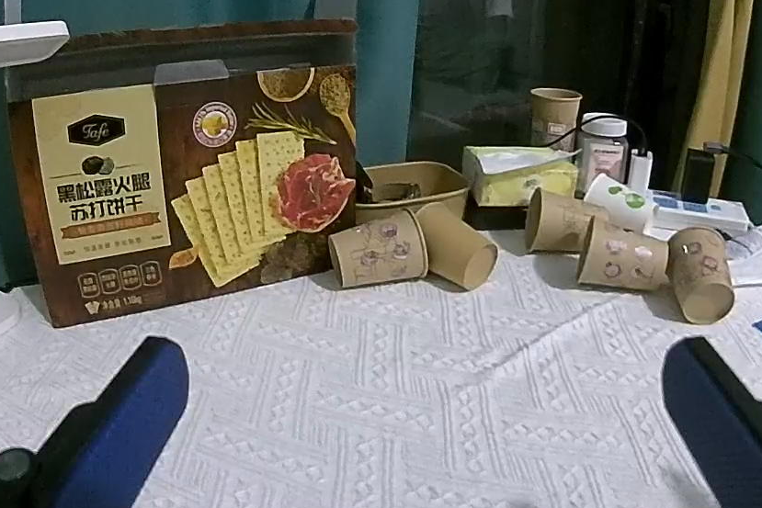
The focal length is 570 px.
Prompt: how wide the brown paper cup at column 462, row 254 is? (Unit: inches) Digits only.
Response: 2.3

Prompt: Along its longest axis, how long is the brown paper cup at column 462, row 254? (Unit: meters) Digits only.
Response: 0.086

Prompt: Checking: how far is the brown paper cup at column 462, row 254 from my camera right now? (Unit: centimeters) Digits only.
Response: 55.4

